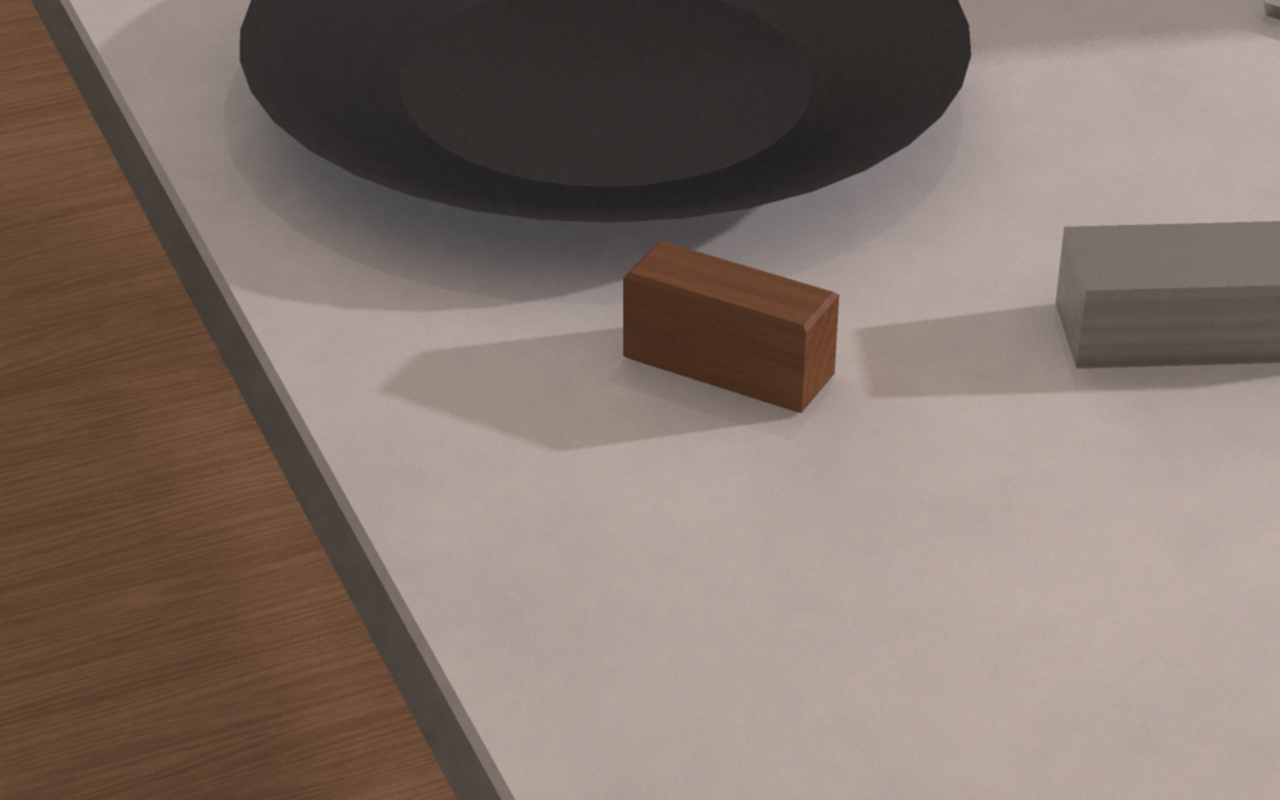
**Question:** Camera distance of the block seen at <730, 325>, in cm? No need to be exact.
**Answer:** 67

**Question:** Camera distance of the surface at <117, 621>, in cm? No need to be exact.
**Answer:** 180

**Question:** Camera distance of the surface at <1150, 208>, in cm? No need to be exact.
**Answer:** 76

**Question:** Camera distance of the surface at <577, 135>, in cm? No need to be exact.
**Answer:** 78

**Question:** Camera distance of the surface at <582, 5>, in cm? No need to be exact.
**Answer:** 84

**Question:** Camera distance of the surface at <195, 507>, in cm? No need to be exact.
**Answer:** 190

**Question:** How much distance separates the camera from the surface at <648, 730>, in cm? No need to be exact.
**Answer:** 58

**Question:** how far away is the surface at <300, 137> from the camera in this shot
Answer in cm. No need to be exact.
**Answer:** 74

